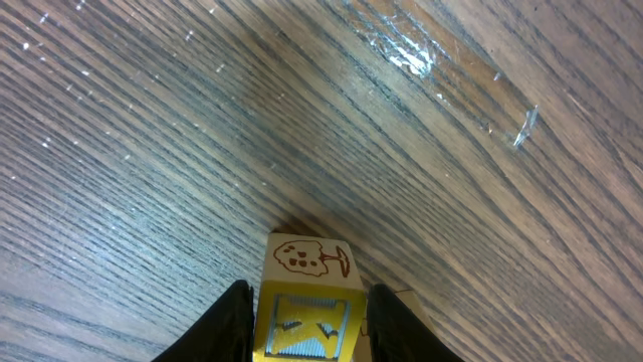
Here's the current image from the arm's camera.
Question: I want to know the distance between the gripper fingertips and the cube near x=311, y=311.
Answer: Estimated at 0.2 in.

